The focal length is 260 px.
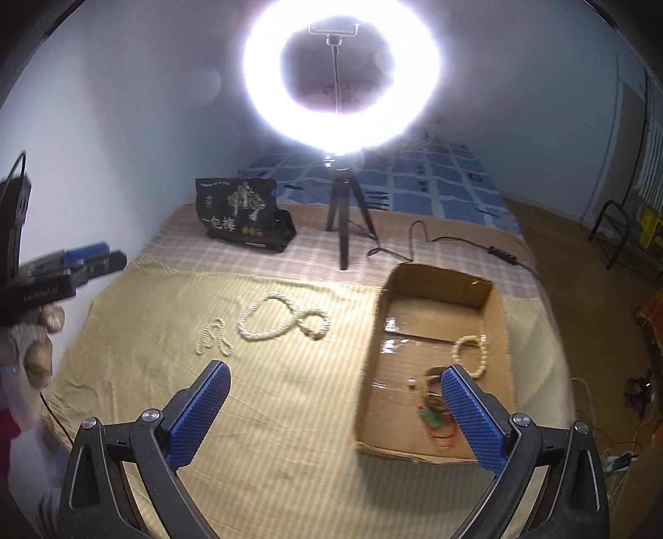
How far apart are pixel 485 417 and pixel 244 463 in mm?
287

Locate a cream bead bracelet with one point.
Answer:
[470,355]

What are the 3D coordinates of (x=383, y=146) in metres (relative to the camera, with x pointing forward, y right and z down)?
(1.012, 0.228, -0.640)

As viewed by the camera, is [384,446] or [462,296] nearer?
[384,446]

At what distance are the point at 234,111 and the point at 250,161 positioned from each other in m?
0.25

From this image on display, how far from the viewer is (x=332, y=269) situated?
1.523ft

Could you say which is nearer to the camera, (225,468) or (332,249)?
(225,468)

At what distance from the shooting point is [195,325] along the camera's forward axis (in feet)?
1.26

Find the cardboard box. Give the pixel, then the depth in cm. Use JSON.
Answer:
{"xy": [371, 365], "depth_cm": 29.1}

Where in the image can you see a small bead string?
[213,341]

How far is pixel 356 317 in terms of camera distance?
15.12 inches

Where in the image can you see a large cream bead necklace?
[281,317]

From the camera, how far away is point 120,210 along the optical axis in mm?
456

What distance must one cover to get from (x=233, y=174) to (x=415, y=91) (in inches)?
32.81

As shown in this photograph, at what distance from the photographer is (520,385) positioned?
0.28 m

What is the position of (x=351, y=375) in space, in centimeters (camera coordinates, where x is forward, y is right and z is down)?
(31.9, 2.3, 11.3)

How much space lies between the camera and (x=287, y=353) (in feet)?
1.14

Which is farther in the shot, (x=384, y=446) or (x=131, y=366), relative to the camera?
(x=131, y=366)

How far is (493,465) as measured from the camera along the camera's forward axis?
5.6 cm

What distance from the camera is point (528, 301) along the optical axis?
0.37 metres

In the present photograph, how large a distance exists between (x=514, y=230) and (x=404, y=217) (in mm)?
334

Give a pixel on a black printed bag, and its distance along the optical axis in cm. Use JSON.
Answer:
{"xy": [243, 215], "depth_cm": 47.8}

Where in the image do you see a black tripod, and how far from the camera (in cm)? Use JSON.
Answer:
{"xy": [342, 224], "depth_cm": 44.3}
